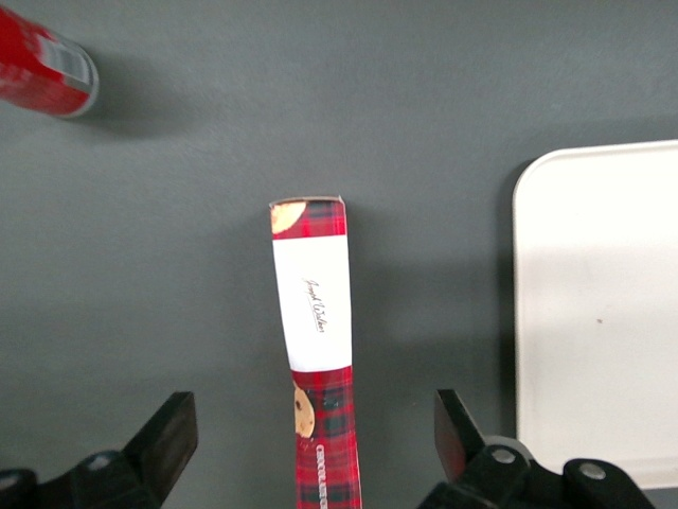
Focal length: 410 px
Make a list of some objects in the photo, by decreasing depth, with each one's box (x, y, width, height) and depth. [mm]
- white plastic tray: [514, 141, 164, 348]; 299 mm
- red soda can: [0, 6, 99, 111]; 233 mm
- red plaid cookie box: [273, 197, 89, 312]; 229 mm

